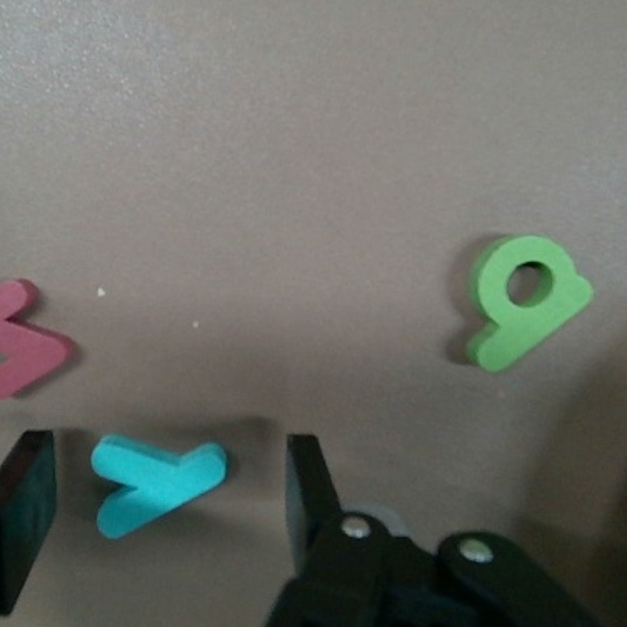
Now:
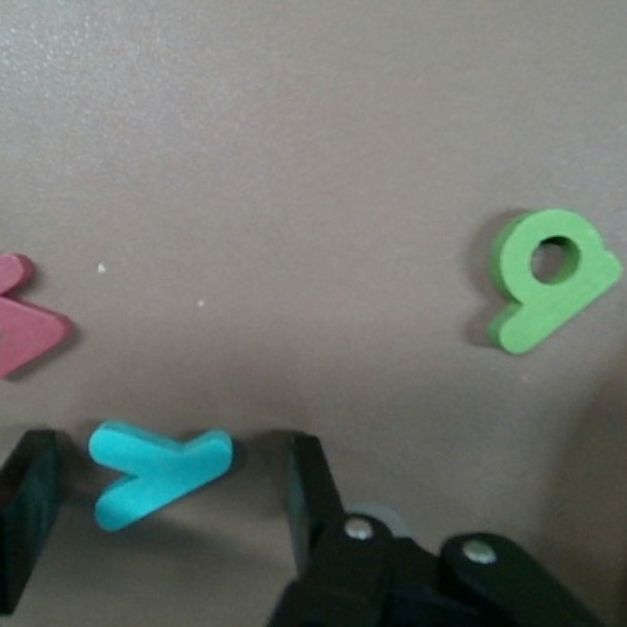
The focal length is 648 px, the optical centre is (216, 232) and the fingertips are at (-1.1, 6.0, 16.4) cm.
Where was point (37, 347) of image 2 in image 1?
[41, 368]
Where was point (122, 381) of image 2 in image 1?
[122, 397]
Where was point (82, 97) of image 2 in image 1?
[81, 129]
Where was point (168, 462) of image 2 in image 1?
[165, 475]
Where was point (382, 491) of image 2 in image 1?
[375, 485]
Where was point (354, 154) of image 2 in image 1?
[340, 181]
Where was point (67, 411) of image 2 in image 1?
[70, 425]
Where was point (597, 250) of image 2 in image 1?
[570, 275]
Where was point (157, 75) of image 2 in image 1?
[152, 108]
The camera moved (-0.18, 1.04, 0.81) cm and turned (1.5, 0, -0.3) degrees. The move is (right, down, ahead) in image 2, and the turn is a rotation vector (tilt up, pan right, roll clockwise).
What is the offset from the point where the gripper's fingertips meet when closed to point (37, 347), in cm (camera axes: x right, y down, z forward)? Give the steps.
Same point in image 1: (41, 368)
Lens distortion: small
With the camera's turn undone = (41, 368) rotated by (-1.5, 0, 0.3) degrees = (39, 385)
Shift in y = 385 − 347 = 38 px
Pixels from centre = 385 − 232 = 153 px
Depth = (focal length × move down − pixels from centre × move ahead) / shift = (648 × 1.04 − 153 × 0.81) / 38 = (673.92 − 123.93) / 38 = 549.99 / 38 = 14.5 cm
Right of the camera = (x − centre x) × depth / focal length = (37 − 216) × 14.5 / 648 = -4.0 cm
Down from the camera = (y − centre y) × depth / focal length = (347 − 232) × 14.5 / 648 = 2.6 cm
From the fingertips = (right, down, depth) − fingertips = (-4.0, 2.6, 14.5) − (-1.1, 6.0, 16.4) = (-2.9, -3.4, -1.9) cm
Between the fingers? no
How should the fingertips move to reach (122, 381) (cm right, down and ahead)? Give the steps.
Same point in image 1: (122, 397)
Lens distortion: small
With the camera's turn undone = (122, 397) rotated by (-1.5, 0, 0.3) degrees = (120, 415)
Shift in y = 415 − 381 = 34 px
Pixels from centre = 415 − 232 = 183 px
Depth = (focal length × move down − pixels from centre × move ahead) / shift = (648 × 1.04 − 183 × 0.81) / 34 = (673.92 − 148.23) / 34 = 525.69 / 34 = 15.5 cm
Right of the camera = (x − centre x) × depth / focal length = (122 − 216) × 15.5 / 648 = -2.2 cm
Down from the camera = (y − centre y) × depth / focal length = (381 − 232) × 15.5 / 648 = 3.6 cm
From the fingertips = (right, down, depth) − fingertips = (-2.2, 3.6, 15.5) − (-1.1, 6.0, 16.4) = (-1.1, -2.4, -0.9) cm
Between the fingers? no
